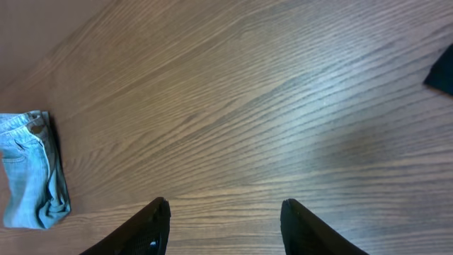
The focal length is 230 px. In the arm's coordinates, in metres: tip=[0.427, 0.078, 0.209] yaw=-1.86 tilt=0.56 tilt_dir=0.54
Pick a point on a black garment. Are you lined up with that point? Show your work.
Black garment: at (439, 78)
Going straight down, the gripper lands at: (297, 144)
Gap right in the image ≈ 0.134 m
Gap up in the image ≈ 0.073 m
Image right, in the arm's axes = (cos(yaw), sin(yaw)) = (cos(-1.86), sin(-1.86)) = (-0.285, -0.958)
Image up, in the arm's axes = (-sin(yaw), cos(yaw)) = (0.958, -0.285)
Move = gap right * image right + gap up * image up = 0.134 * (-0.285, -0.958) + 0.073 * (0.958, -0.285) = (0.032, -0.149) m
Goal = tip + move = (0.427, 0.078) + (0.032, -0.149) = (0.459, -0.071) m
Distance to move = sqrt(0.032^2 + (-0.149)^2) = 0.152 m
Lined up (within 0.02 m)? 0.152 >= 0.02, so no
